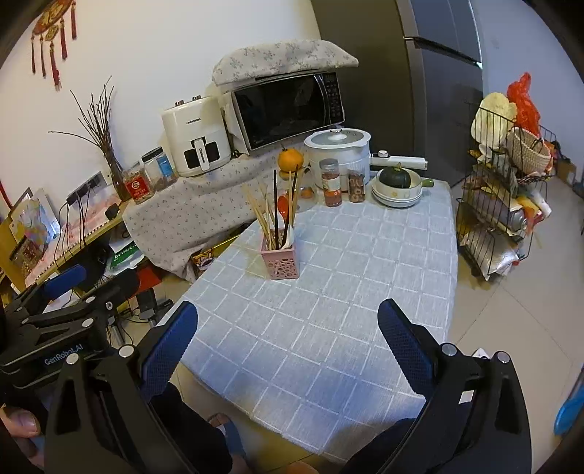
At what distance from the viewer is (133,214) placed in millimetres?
717

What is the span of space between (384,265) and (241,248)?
39.6 centimetres

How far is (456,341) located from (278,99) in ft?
3.39

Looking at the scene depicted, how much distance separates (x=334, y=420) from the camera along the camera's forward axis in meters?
0.27

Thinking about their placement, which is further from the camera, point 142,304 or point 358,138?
point 142,304

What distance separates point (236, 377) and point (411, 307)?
1.224ft

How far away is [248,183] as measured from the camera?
890 millimetres

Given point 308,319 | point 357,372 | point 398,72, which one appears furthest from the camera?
point 398,72

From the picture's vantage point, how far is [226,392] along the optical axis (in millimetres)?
342

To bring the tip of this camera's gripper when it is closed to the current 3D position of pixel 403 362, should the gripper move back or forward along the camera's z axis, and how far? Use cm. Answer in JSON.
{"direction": "back", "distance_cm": 4.8}

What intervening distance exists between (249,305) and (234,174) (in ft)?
1.79

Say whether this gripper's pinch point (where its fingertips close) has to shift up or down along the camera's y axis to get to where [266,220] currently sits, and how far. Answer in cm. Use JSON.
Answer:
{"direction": "up", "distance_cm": 8.7}

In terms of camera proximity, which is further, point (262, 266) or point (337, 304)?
point (262, 266)

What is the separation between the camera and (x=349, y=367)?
13.44 inches

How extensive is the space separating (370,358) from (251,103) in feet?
2.69

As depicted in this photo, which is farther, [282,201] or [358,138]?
[358,138]

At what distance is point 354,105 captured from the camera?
37.57 inches

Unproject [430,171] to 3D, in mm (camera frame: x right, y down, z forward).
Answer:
(653, -320, 842)

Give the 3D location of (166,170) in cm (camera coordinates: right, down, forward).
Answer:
(-46.5, -27.4, 74.1)

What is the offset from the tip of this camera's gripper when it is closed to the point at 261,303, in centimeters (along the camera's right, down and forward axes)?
(-5.9, 10.3, 36.0)

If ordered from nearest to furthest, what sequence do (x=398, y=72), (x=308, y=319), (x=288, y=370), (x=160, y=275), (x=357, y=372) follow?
(x=357, y=372) < (x=288, y=370) < (x=308, y=319) < (x=398, y=72) < (x=160, y=275)

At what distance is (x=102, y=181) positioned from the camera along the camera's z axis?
795 millimetres

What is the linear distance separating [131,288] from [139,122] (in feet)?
3.37

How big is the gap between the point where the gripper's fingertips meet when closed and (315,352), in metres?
0.31

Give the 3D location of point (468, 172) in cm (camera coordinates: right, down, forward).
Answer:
(119.4, -45.5, 107.8)

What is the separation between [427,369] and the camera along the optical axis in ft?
0.20

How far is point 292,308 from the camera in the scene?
0.47 metres
